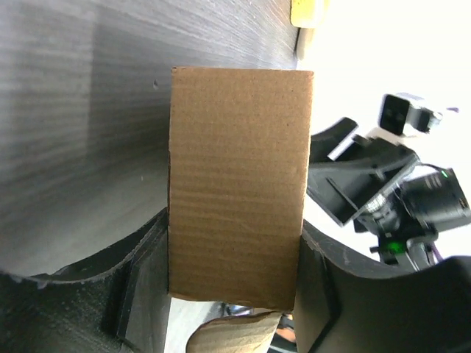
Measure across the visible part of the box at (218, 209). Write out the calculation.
Real size ≈ 5.1 cm
Edges: (168, 208), (302, 213)
Size in the image = √((302 - 168)² + (213 - 208)²) = 134 px
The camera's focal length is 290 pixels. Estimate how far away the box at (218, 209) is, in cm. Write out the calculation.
Depth = focal length × real size / size in the image = 290 × 5.1 / 134 = 11.0 cm
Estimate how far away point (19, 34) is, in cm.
8.3
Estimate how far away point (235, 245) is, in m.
0.111
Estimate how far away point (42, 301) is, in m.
0.046
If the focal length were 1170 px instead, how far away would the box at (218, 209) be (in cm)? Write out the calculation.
Depth = focal length × real size / size in the image = 1170 × 5.1 / 134 = 44.5 cm
